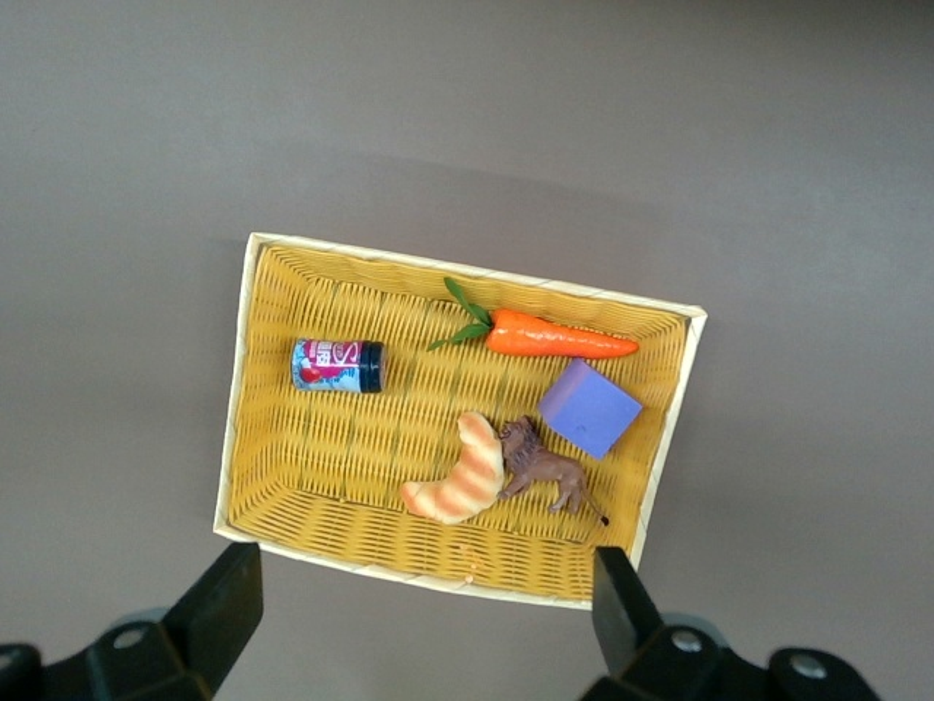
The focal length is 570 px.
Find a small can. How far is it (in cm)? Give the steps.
Position in the image: (352, 365)
Endpoints: (292, 364), (382, 367)
Size in pixels = √((382 − 292)² + (367 − 364)²) = 90 px
Physical size ≈ 8.1 cm
Distance = focal length × physical size / size in pixels = 570 × 8.1 / 90 = 51.3 cm
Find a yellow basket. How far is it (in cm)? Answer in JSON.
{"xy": [318, 463], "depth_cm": 56.1}
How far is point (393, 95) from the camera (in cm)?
50.7
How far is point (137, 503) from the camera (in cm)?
57.3
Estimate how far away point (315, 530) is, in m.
0.535
